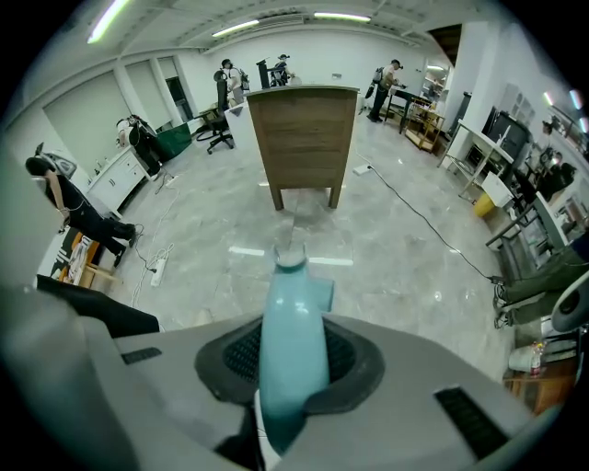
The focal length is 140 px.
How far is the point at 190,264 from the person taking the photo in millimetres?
842

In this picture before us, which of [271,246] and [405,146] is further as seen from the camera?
[405,146]

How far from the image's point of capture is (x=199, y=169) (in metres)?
1.517

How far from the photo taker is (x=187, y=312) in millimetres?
683

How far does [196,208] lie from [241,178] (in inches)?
20.63

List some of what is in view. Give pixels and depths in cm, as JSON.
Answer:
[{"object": "wooden desk", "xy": [304, 139], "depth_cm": 57.0}]

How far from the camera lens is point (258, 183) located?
119.5 cm

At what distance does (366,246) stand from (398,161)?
136.7 cm

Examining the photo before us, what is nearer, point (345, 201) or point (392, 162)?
point (345, 201)

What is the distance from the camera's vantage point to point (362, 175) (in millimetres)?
1159

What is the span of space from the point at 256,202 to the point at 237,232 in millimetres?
289

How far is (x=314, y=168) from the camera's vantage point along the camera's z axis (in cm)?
71.1

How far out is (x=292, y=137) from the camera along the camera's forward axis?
56.2 cm

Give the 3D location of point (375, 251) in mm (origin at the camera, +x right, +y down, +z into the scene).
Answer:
(496, 62, 780)

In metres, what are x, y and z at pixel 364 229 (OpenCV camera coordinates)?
(0.471, -0.079, 0.863)

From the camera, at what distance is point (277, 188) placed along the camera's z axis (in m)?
0.832

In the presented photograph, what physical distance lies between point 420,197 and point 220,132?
2.636 meters

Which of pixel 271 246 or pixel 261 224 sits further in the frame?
pixel 261 224
